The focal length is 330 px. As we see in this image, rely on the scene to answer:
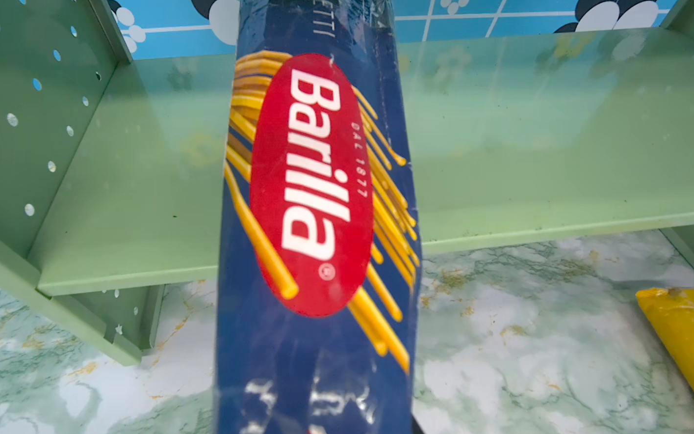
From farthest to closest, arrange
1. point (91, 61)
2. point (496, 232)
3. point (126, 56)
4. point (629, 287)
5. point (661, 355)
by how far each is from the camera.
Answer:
1. point (629, 287)
2. point (661, 355)
3. point (126, 56)
4. point (91, 61)
5. point (496, 232)

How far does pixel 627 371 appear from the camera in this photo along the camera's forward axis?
0.884ft

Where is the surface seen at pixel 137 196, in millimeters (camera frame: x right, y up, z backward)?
(-120, 12, -178)

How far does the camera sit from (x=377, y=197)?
91mm

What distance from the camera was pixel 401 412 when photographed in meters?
0.07

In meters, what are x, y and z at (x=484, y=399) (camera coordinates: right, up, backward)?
(0.098, -0.124, -0.249)

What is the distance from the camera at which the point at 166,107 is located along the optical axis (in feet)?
0.74

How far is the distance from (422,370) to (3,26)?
1.051ft

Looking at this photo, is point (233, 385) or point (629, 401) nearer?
point (233, 385)

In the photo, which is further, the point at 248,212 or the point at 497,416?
the point at 497,416

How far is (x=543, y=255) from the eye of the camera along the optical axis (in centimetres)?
32.9

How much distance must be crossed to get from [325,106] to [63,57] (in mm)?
204

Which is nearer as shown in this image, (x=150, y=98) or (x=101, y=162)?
(x=101, y=162)

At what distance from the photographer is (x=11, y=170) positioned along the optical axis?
146 millimetres

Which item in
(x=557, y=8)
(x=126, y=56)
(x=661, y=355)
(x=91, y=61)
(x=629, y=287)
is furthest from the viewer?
(x=557, y=8)

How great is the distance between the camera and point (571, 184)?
0.668 ft

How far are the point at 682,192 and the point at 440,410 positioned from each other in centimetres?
19.2

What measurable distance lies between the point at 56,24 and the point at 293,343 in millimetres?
250

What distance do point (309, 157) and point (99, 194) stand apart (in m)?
0.16

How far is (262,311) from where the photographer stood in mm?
65

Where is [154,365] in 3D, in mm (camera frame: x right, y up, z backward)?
(-149, -107, -242)

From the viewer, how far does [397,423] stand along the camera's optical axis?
0.208 ft

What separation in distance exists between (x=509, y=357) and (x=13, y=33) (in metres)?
0.37
